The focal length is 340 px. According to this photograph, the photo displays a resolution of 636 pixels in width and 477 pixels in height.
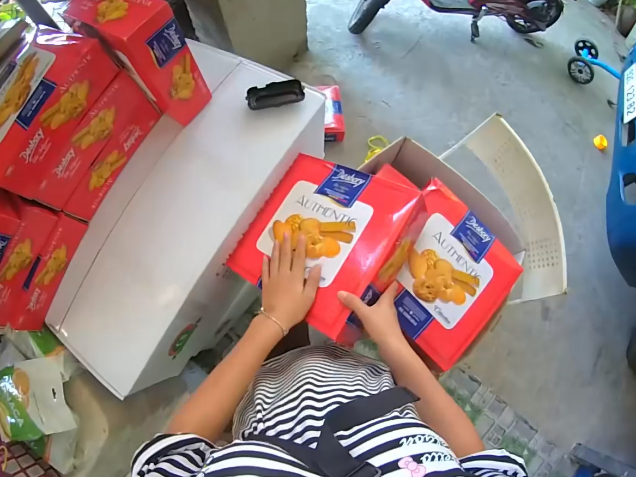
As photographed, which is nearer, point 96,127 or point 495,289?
point 96,127

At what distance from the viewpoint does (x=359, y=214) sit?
54.4cm

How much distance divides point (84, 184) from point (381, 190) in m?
0.55

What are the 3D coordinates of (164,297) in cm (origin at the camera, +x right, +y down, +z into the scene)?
(-27.3, 10.3, 54.7)

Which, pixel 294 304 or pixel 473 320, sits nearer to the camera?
pixel 294 304

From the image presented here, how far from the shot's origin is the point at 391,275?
21.06 inches

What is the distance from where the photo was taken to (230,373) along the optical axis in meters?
0.41

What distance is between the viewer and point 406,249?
54.5 cm

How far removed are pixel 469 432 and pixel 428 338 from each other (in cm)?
23.2

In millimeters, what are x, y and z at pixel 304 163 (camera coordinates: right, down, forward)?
(-27, -150, 661)

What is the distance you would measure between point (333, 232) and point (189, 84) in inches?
14.57

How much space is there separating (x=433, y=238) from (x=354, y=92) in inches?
48.78

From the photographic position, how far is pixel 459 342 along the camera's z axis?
57.5 centimetres

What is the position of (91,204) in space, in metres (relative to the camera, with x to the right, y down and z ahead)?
(-0.451, -0.075, 0.558)

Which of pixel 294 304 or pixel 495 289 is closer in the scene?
pixel 294 304

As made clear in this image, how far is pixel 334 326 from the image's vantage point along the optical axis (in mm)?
484

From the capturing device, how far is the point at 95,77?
15.87 inches

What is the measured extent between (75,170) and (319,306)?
493 millimetres

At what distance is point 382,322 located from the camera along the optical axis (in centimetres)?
46.9

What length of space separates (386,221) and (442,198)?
18.5 centimetres

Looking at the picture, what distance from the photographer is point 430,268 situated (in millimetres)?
598
